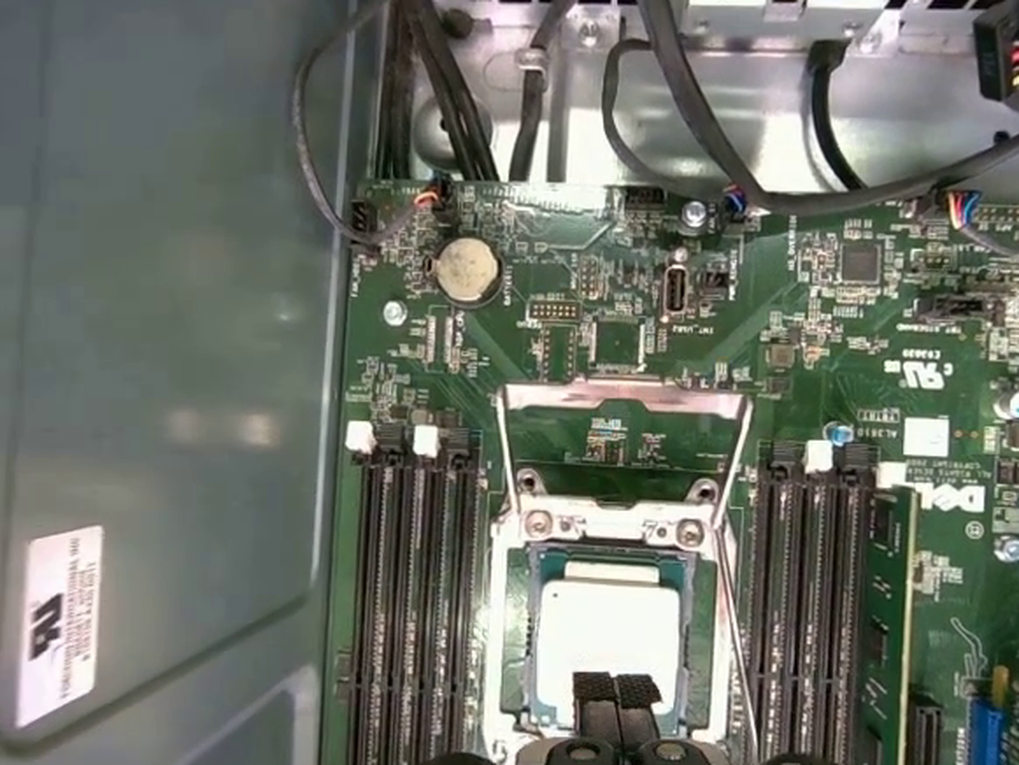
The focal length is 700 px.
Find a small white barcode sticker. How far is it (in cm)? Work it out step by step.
Pixel: (64, 560)
Edge pixels: (54, 710), (66, 533)
Apparent span = √((66 - 54)² + (710 - 533)²) = 177 px
Real span ≈ 3.0 cm
Depth = focal length · real span / apparent span = 700 · 3.0 / 177 = 11.9 cm
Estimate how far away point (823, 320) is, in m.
0.216
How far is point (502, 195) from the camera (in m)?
0.224
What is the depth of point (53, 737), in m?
0.116
